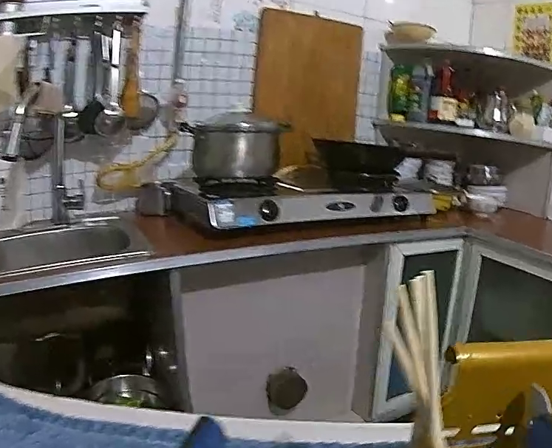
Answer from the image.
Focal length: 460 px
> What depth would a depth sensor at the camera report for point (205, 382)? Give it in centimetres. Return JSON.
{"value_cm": 107.6}
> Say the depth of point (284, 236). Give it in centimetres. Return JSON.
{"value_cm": 108.5}
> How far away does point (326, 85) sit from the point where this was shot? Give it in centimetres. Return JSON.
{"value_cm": 164.5}
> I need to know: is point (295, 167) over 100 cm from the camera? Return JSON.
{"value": true}
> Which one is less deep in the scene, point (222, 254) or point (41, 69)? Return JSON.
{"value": "point (222, 254)"}
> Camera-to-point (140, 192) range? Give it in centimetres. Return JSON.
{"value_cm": 139.9}
